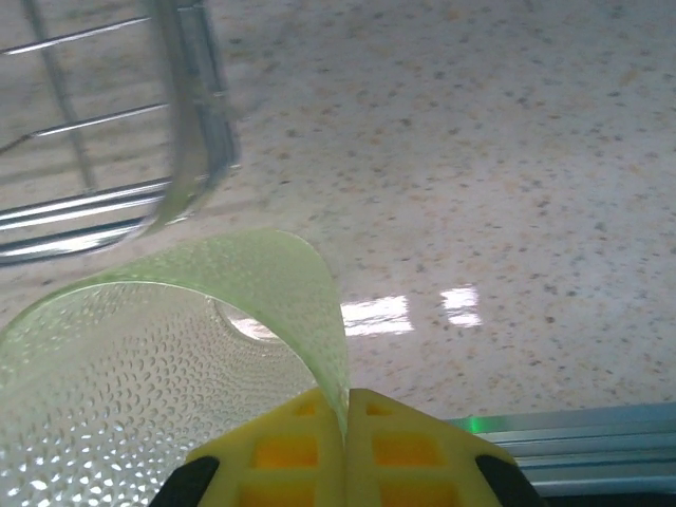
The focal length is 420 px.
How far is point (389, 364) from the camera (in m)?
0.209
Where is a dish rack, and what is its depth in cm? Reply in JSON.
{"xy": [203, 137], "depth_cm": 18.5}
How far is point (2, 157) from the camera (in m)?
0.194
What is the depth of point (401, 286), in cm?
19.8
